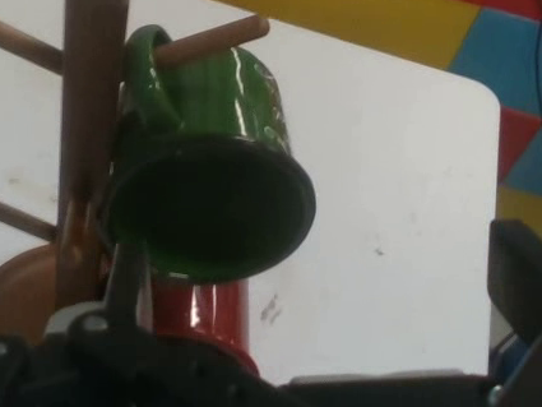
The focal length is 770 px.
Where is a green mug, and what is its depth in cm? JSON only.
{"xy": [209, 188], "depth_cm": 37.0}
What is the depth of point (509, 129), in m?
1.10
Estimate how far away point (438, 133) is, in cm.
68.3
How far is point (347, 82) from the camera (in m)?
0.71
